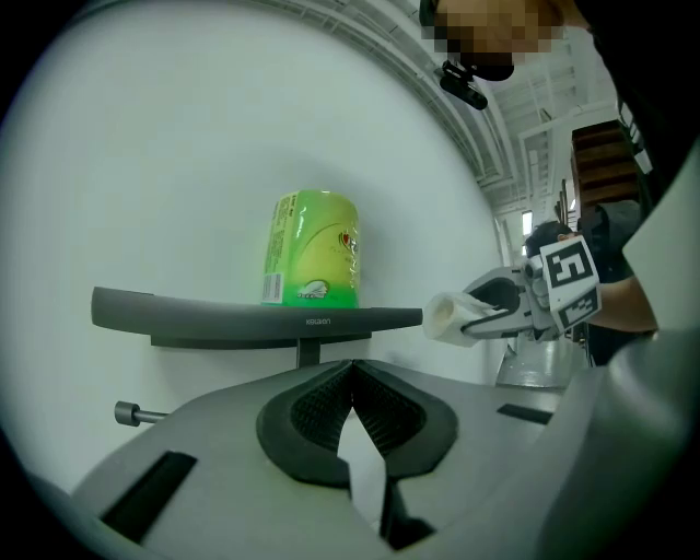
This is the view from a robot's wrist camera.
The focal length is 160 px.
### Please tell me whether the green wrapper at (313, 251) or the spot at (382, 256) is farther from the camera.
The spot at (382, 256).

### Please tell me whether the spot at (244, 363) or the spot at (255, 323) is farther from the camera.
The spot at (244, 363).

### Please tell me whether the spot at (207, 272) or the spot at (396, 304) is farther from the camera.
The spot at (396, 304).

